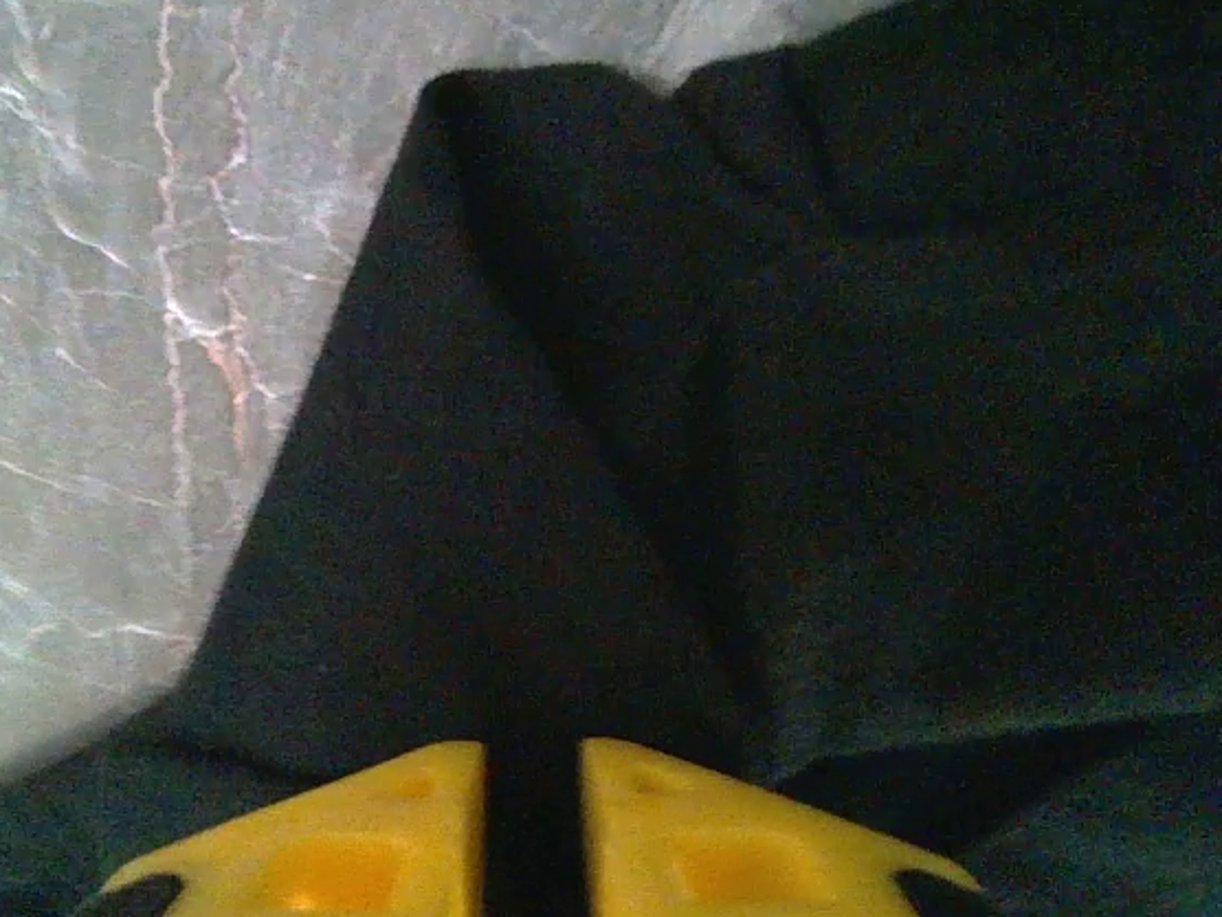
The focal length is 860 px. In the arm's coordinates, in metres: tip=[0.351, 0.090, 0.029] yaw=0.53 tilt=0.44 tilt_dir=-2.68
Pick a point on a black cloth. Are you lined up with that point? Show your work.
Black cloth: at (759, 427)
Where the gripper would land: (535, 777)
Offset right in the image ~ 0.018 m
Offset up in the image ~ 0.040 m
Image right, in the arm's axes = (cos(yaw), sin(yaw)) = (cos(0.53), sin(0.53)) = (0.863, 0.506)
Image up, in the arm's axes = (-sin(yaw), cos(yaw)) = (-0.506, 0.863)
Move = offset right * image right + offset up * image up = 0.018 * (0.863, 0.506) + 0.040 * (-0.506, 0.863) = (-0.005, 0.044) m
Target = tip + move = (0.351, 0.090) + (-0.005, 0.044) = (0.346, 0.134) m
Distance to move = sqrt((-0.005)**2 + 0.044**2) = 0.044 m
Lined up (within 0.02 m)? 0.044 >= 0.02, so no
